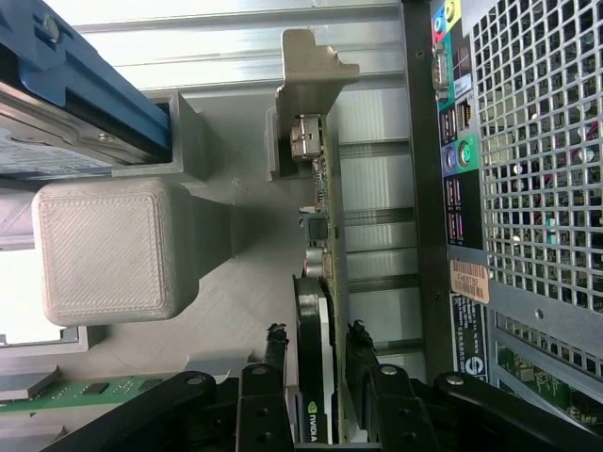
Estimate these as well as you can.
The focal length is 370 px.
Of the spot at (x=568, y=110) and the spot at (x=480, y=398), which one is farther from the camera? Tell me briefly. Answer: Looks like the spot at (x=568, y=110).
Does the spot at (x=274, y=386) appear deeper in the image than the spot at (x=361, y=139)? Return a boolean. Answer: false
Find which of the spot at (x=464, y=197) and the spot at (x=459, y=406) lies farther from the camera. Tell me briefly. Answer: The spot at (x=464, y=197) is more distant.
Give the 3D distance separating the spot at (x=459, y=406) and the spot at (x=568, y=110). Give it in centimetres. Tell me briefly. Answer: The distance is about 9.3 centimetres.
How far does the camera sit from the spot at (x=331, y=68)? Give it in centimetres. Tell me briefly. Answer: The camera is 9.1 centimetres from the spot at (x=331, y=68).
